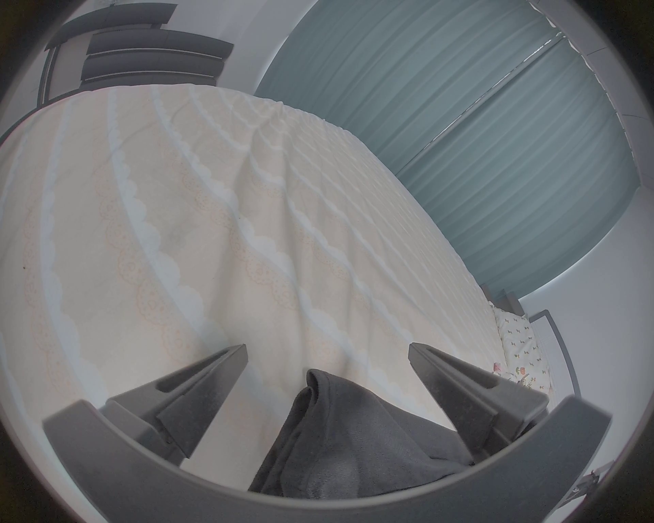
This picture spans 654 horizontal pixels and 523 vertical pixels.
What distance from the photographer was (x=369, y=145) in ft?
4.28

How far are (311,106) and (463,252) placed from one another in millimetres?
1971

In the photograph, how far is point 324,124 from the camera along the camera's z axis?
631 mm

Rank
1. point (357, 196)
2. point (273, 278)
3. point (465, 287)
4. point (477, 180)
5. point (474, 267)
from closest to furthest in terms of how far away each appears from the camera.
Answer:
point (273, 278)
point (357, 196)
point (465, 287)
point (477, 180)
point (474, 267)

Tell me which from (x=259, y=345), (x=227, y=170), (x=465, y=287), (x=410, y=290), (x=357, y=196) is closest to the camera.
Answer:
(x=259, y=345)

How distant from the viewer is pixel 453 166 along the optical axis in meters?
1.08

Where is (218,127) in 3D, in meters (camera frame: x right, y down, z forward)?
(-0.167, -0.207, 0.205)

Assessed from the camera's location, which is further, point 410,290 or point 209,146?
point 410,290

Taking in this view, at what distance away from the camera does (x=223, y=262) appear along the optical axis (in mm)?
117

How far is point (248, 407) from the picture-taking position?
0.264 ft

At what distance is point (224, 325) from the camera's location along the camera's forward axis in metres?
0.10

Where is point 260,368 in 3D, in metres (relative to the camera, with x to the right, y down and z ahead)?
(-0.042, 0.068, 0.097)

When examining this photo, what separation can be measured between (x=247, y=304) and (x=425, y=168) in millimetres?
1556

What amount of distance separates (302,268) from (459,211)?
1574 mm

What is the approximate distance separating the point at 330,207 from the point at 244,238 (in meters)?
0.15

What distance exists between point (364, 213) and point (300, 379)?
0.30 m

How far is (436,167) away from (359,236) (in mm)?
1379

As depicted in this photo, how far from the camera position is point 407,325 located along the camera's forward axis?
0.23m

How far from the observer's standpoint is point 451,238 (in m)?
1.32

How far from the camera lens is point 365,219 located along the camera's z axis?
32.1 cm

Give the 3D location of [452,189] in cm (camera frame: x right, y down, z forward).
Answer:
(99.6, -56.9, 115.8)

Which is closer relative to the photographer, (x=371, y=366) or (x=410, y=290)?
(x=371, y=366)

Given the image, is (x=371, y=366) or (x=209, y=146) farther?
(x=209, y=146)
